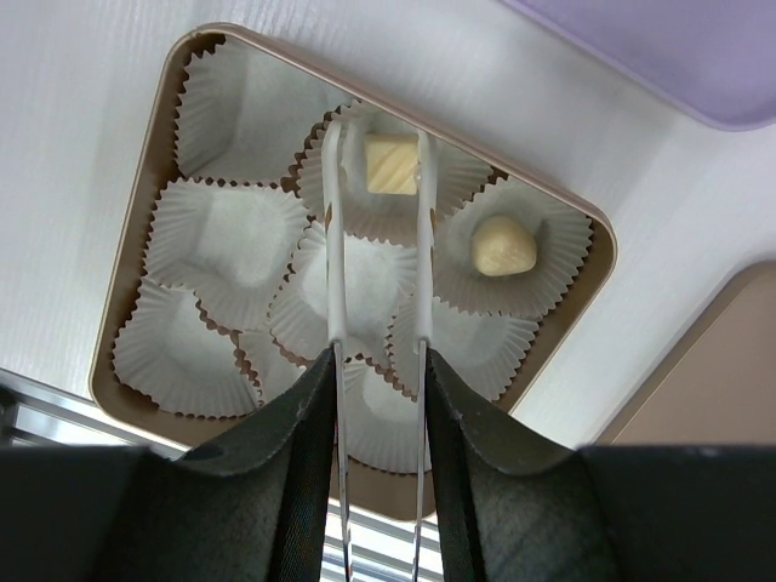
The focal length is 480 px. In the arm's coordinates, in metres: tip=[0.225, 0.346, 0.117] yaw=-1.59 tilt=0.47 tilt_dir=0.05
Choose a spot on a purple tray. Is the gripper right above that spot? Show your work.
Purple tray: at (705, 53)
Where the gripper would land: (387, 256)
Gap right in the picture: about 0.139 m
Gap up in the picture: about 0.095 m
Picture right, in the arm's axes = (cos(yaw), sin(yaw)) = (cos(-1.59), sin(-1.59)) = (-0.019, -1.000)
Picture up, in the arm's axes = (-sin(yaw), cos(yaw)) = (1.000, -0.019)
Move = gap right * picture right + gap up * picture up = 0.139 * (-0.019, -1.000) + 0.095 * (1.000, -0.019) = (0.092, -0.141) m
New position = tip + move = (0.225, 0.346) + (0.092, -0.141) = (0.317, 0.205) m
Distance to move = sqrt(0.092^2 + (-0.141)^2) = 0.168 m
Lined up (within 0.02 m)? 0.168 >= 0.02, so no
